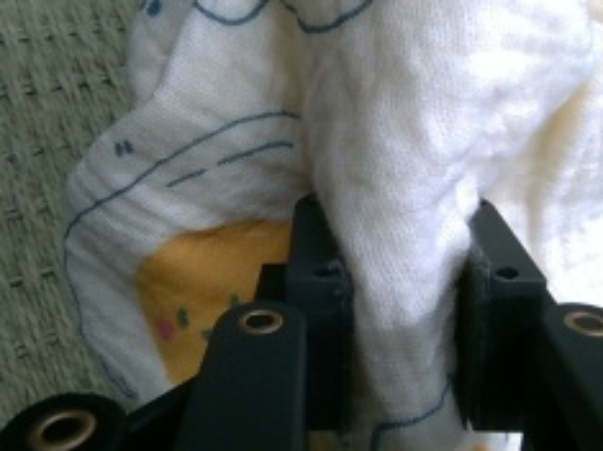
I want to know how far pixel (201,301) is from the camera. (Unit: cm) Answer in JSON.
=> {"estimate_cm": 11.1}
Depth check: which is nearer the camera, pixel (188,131) or the cloth @ (401,85)? Answer in JSON.
=> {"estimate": "cloth @ (401,85)"}
depth from camera for pixel (26,265)
(Unit: cm) Answer in JSON.
=> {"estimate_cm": 22.4}
For this photo, is pixel (173,157) or pixel (381,293) closer to the camera? Answer in JSON.
=> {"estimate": "pixel (381,293)"}
From the camera, how far is pixel (278,383) in cm? Answer in JSON.
=> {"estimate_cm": 6.2}
Pixel (263,213) — depth in cm? Answer in JSON.
=> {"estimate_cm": 11.2}
Give me the direct distance from pixel (188,131) to pixel (381,293). (Unit: cm) Answer in JSON.
=> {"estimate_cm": 4.5}
